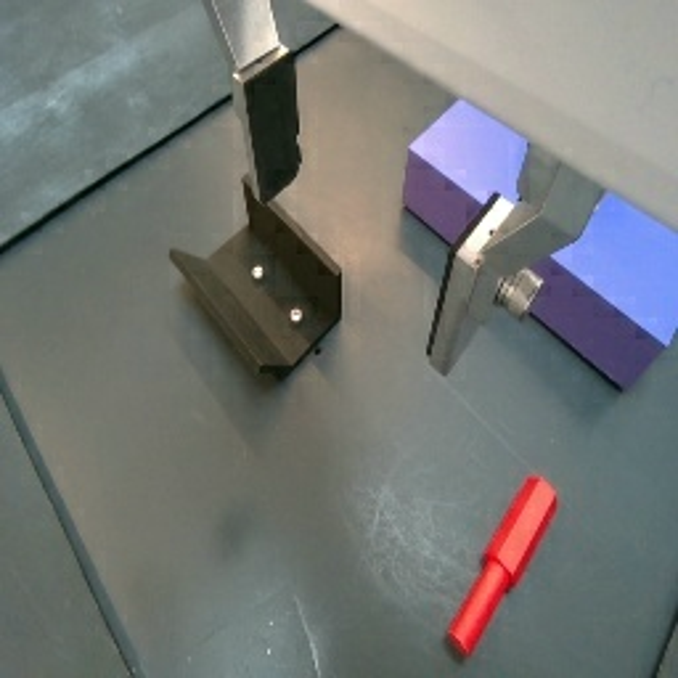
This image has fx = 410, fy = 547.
<question>What's the distance between the fixture @ (268, 292) and the spot at (295, 655)?</question>
<answer>about 8 inches</answer>
<question>Quick check: how far is the spot at (652, 647) from the spot at (297, 554)?</question>
<answer>about 9 inches</answer>
<question>From the camera, how far is the fixture @ (268, 292)?</question>
<answer>about 14 inches</answer>
<question>I'd like the distance from the camera to the spot at (417, 549).</question>
<answer>about 11 inches</answer>
